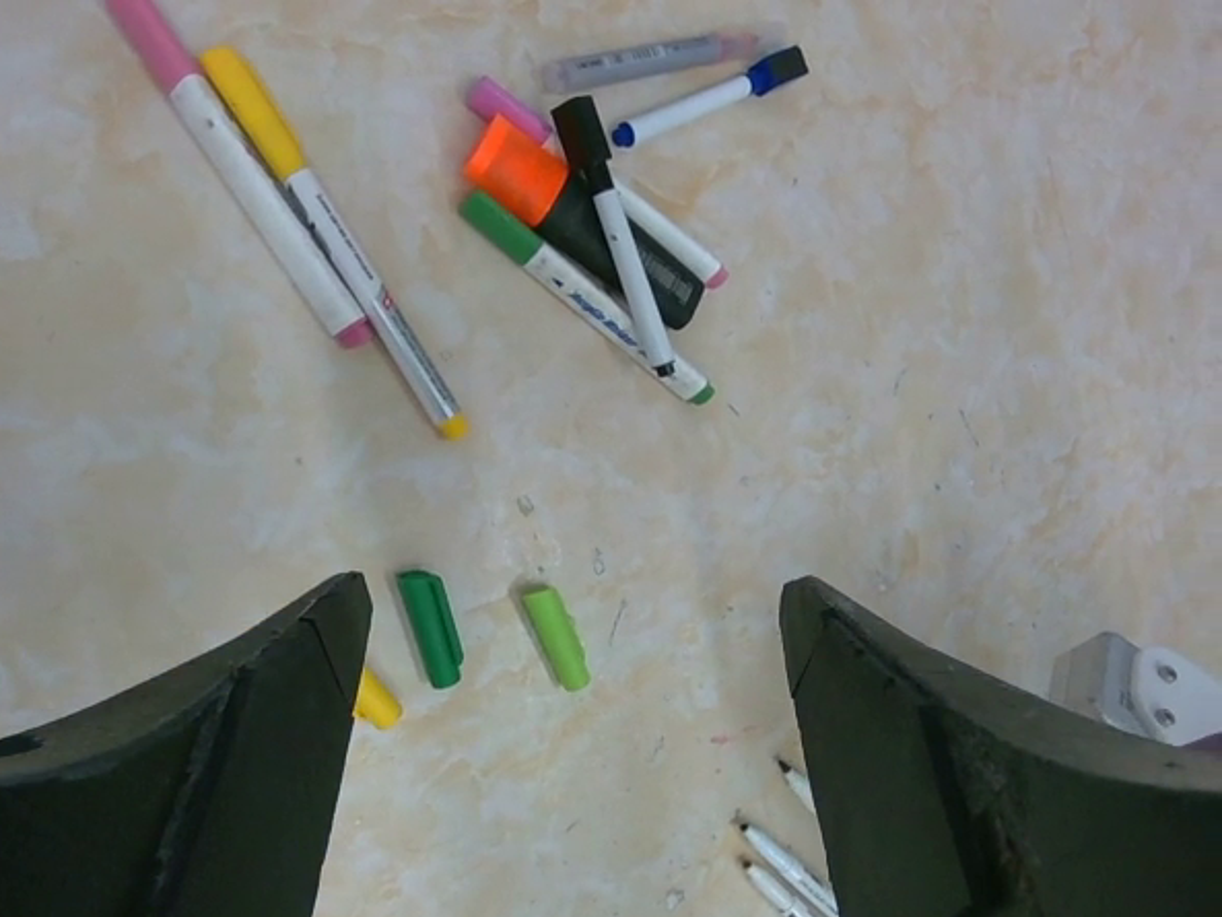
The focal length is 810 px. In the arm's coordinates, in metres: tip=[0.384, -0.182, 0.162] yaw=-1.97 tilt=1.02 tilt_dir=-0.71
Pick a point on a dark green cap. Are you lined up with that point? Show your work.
Dark green cap: pixel (423, 592)
Going straight down, the gripper lands at: (407, 580)
Gap right in the image ≈ 0.005 m
Gap up in the image ≈ -0.004 m
Image right, in the arm's axes = (cos(yaw), sin(yaw)) = (cos(-1.97), sin(-1.97)) = (-0.389, -0.921)
Image up, in the arm's axes = (-sin(yaw), cos(yaw)) = (0.921, -0.389)
Move = gap right × image right + gap up × image up = 0.005 × (-0.389, -0.921) + (-0.004) × (0.921, -0.389) = (-0.006, -0.003) m
Goal = tip + move = (0.384, -0.182) + (-0.006, -0.003) = (0.378, -0.185) m
Length of the move = √((-0.006)² + (-0.003)²) = 0.007 m
Lined up (within 0.02 m)? 0.007 < 0.02, so yes
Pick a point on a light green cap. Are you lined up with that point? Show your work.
Light green cap: pixel (555, 629)
Going straight down, the gripper lands at: (407, 580)
Gap right in the image ≈ 0.056 m
Gap up in the image ≈ -0.019 m
Image right, in the arm's axes = (cos(yaw), sin(yaw)) = (cos(-1.97), sin(-1.97)) = (-0.389, -0.921)
Image up, in the arm's axes = (-sin(yaw), cos(yaw)) = (0.921, -0.389)
Move = gap right × image right + gap up × image up = 0.056 × (-0.389, -0.921) + (-0.019) × (0.921, -0.389) = (-0.039, -0.044) m
Goal = tip + move = (0.384, -0.182) + (-0.039, -0.044) = (0.345, -0.226) m
Length of the move = √((-0.039)² + (-0.044)²) = 0.059 m
Lined up (within 0.02 m)? 0.059 ≥ 0.02, so no
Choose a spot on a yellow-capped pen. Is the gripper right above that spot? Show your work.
Yellow-capped pen: pixel (235, 81)
Going straight down, the gripper lands at: (407, 580)
Gap right in the image ≈ -0.059 m
Gap up in the image ≈ 0.155 m
Image right, in the arm's axes = (cos(yaw), sin(yaw)) = (cos(-1.97), sin(-1.97)) = (-0.389, -0.921)
Image up, in the arm's axes = (-sin(yaw), cos(yaw)) = (0.921, -0.389)
Move = gap right × image right + gap up × image up = -0.059 × (-0.389, -0.921) + 0.155 × (0.921, -0.389) = (0.166, -0.006) m
Goal = tip + move = (0.384, -0.182) + (0.166, -0.006) = (0.550, -0.188) m
Length of the move = √(0.166² + (-0.006)²) = 0.166 m
Lined up (within 0.02 m)? 0.166 ≥ 0.02, so no
